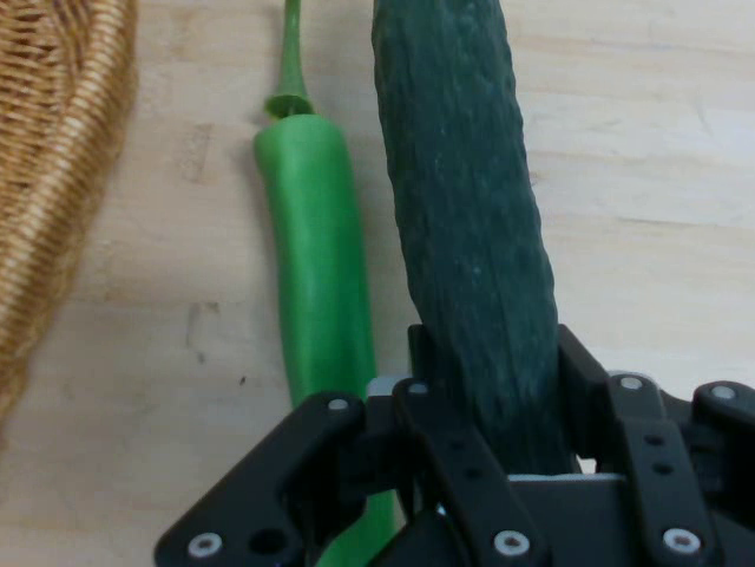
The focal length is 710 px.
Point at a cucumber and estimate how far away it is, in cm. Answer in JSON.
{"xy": [467, 217], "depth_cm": 16.5}
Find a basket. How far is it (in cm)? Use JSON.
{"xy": [66, 50], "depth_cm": 25.5}
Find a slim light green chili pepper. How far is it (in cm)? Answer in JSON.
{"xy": [300, 152], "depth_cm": 22.8}
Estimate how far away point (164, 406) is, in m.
0.235
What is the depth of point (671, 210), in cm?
25.4
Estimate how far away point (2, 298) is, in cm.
21.4
